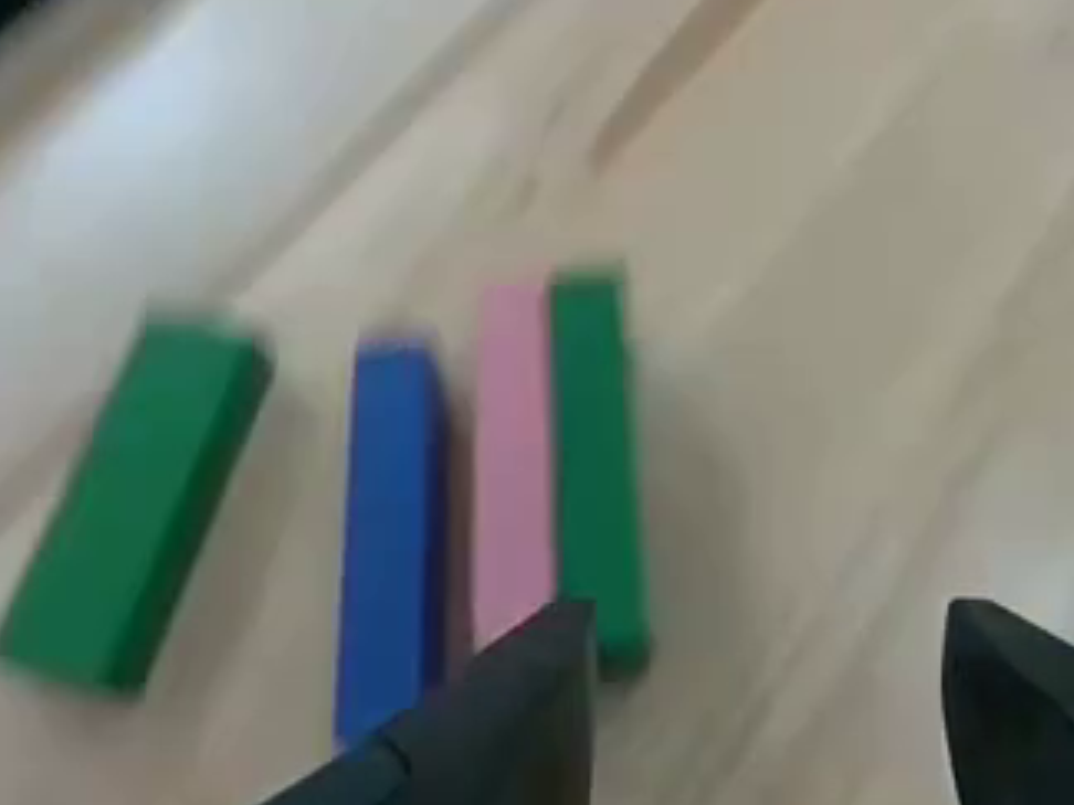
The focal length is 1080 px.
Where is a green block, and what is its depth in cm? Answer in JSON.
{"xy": [130, 501], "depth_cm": 19.5}
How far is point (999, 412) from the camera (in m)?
0.217
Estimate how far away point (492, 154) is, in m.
0.240
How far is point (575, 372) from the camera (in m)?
0.192
